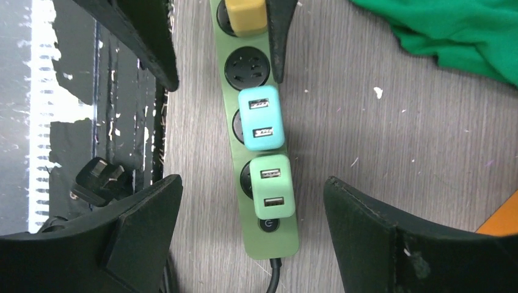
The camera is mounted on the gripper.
dist the green strip at pixel (278, 241) to the green plug at pixel (272, 186):
7 cm
length of the green plug:
4 cm
closest to lens, the green plug or the green strip:
the green plug
